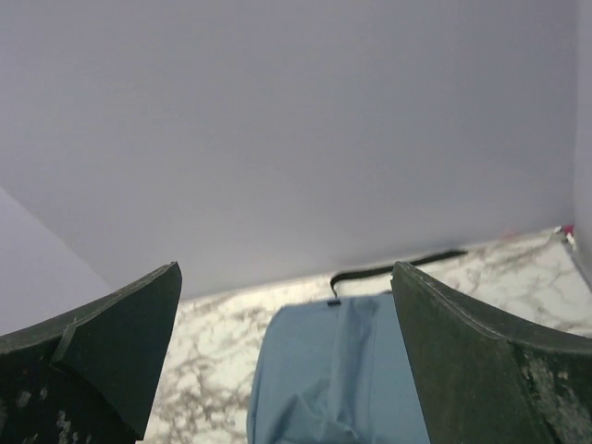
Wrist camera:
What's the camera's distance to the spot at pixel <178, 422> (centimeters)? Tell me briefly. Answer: 76.7 cm from the camera.
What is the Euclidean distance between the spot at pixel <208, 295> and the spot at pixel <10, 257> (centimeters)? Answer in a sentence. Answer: My estimate is 48.6 cm.
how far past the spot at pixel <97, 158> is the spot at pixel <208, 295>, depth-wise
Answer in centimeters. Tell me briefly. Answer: Looks like 26.5 cm.
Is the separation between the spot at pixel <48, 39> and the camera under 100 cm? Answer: yes
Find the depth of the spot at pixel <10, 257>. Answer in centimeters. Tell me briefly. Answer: Somewhere near 84.8 cm.
